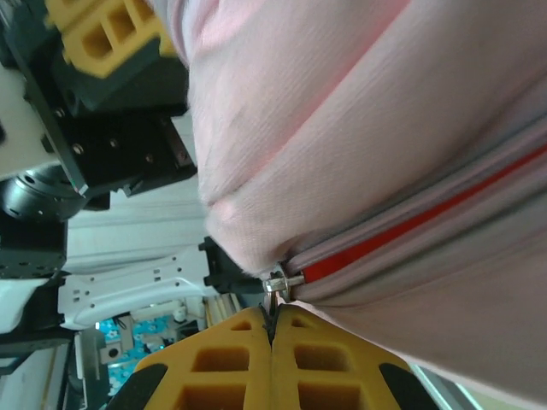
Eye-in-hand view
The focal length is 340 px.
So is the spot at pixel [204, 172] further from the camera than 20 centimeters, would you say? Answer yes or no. No.
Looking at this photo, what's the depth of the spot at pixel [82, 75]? About 11.4 centimeters.
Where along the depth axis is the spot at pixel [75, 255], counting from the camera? The depth is 64.1 centimeters.
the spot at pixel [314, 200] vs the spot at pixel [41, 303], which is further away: Probably the spot at pixel [41, 303].
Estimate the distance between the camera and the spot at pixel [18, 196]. The depth is 20.0 centimeters.
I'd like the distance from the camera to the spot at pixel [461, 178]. Estimated at 7.6 centimeters.
